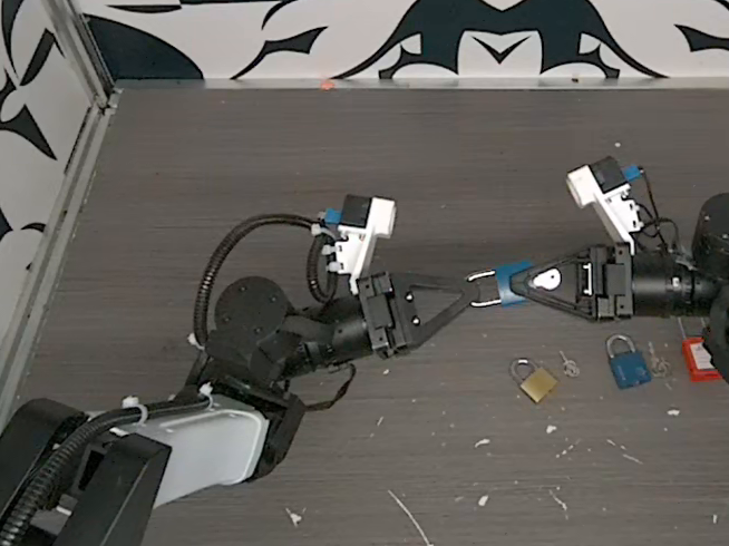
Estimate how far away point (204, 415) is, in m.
0.60
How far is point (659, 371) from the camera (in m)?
0.95
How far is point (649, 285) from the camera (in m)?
0.73
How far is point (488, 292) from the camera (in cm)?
75.5
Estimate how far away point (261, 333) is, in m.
0.65
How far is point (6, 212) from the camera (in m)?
1.04
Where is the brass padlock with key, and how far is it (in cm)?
(535, 382), 94.7 cm
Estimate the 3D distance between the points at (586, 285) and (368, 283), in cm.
19.0
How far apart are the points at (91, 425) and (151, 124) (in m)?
0.81
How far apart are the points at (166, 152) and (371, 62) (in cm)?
32.3
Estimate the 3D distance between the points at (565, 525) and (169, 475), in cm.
45.7
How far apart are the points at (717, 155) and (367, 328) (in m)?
0.68
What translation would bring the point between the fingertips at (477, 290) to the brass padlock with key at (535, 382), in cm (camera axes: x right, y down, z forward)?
6.8, 13.0, 19.0
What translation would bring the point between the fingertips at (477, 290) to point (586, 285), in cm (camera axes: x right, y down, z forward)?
9.5, -0.7, -2.0
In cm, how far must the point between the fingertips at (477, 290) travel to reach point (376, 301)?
10.0
